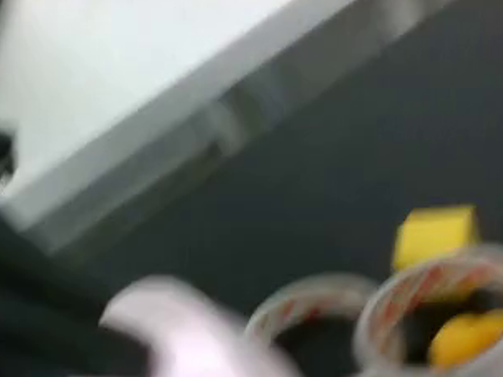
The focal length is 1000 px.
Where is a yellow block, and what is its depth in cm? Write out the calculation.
Location: (434, 231)
Opposite edges: (396, 243), (473, 217)
Apparent size = √((473 - 396)² + (243 - 217)²) = 81 px
Real size ≈ 4.4 cm
Distance = focal length · real size / apparent size = 1000 · 4.4 / 81 = 54.3 cm
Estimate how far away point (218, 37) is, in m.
0.83
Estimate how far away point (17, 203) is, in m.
0.80
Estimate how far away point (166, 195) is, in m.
0.75
